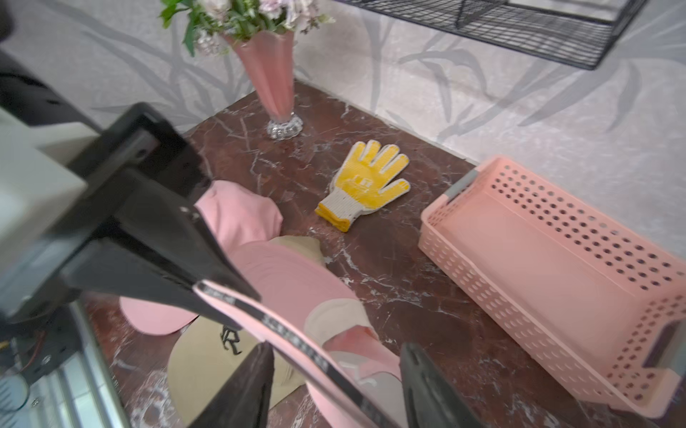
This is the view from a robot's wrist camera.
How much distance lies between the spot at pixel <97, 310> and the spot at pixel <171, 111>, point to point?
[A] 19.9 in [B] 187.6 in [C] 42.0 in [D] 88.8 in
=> [A] 19.9 in
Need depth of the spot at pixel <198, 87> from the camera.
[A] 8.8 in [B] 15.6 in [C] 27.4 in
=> [C] 27.4 in
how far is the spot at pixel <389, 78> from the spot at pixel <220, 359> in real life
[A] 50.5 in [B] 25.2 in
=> [B] 25.2 in
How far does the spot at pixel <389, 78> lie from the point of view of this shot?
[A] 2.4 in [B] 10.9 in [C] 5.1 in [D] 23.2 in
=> [D] 23.2 in
